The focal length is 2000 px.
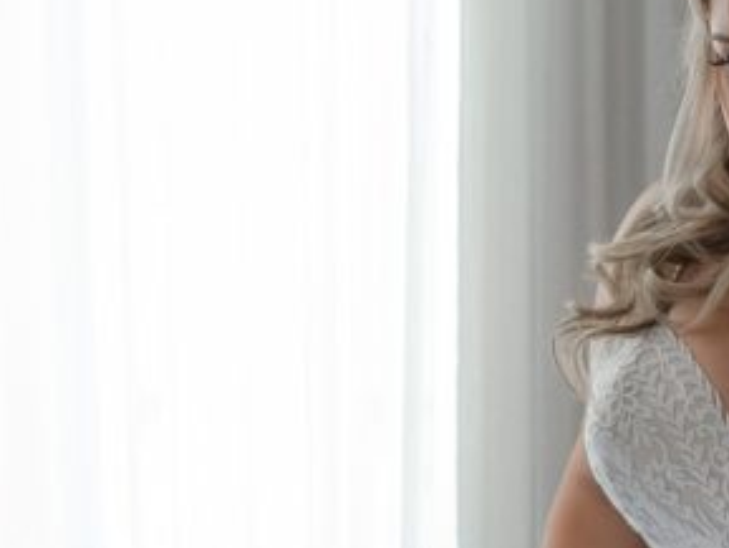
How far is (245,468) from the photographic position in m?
2.40

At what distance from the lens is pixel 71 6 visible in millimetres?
2381

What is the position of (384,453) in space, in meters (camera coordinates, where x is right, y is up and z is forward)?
(0.02, -0.21, 2.38)

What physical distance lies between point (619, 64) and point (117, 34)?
596 mm

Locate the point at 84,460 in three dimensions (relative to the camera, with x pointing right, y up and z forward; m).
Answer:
(-0.34, -0.23, 2.42)

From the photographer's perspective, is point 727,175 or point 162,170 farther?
point 162,170

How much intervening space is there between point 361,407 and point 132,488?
0.30 m

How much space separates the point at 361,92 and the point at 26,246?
446 mm

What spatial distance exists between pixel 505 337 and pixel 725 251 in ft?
1.76

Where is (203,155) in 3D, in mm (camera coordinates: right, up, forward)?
(-192, 141, 2392)

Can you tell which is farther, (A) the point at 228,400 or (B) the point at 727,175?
(A) the point at 228,400

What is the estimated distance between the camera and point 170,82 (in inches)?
94.3

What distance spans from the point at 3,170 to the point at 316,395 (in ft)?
1.52

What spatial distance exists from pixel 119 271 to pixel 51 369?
148mm

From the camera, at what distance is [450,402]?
2362 millimetres

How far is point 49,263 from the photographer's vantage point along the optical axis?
2413mm

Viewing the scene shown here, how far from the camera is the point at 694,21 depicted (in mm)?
1754

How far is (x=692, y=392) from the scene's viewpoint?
1675 mm

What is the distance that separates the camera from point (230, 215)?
7.86 ft

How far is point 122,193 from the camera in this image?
239 cm
